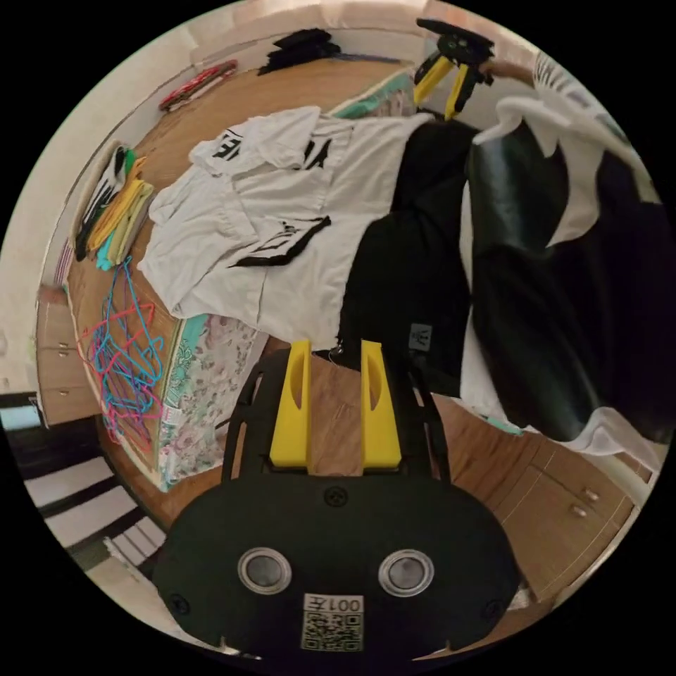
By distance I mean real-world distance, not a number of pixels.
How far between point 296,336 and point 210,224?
1.033ft

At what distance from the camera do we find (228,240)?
305 mm

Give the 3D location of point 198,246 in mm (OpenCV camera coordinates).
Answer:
(-287, -197, 307)

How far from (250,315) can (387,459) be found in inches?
11.26

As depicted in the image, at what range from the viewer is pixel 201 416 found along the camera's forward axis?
0.489 m

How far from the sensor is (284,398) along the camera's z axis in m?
0.082

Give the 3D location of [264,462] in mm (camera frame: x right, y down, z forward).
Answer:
(-27, 41, 58)

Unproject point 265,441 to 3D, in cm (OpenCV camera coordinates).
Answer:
(-2.8, 3.6, 6.5)

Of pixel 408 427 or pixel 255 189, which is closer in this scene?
pixel 408 427

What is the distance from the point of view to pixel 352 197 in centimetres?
29.9

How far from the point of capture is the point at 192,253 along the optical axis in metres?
0.308

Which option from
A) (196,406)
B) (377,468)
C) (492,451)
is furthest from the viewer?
(492,451)

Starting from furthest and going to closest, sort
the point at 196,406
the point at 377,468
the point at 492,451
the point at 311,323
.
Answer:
1. the point at 492,451
2. the point at 196,406
3. the point at 311,323
4. the point at 377,468

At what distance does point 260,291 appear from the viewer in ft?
0.872

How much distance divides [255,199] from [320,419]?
3.133ft

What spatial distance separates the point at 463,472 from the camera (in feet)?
2.997

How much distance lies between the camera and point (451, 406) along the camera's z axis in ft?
3.015

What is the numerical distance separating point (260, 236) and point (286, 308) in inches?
7.09

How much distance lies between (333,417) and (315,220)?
903 mm

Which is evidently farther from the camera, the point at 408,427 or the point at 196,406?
the point at 196,406

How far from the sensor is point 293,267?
0.241 metres

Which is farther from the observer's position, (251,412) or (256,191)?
(256,191)

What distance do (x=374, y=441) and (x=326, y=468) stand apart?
1.147 m
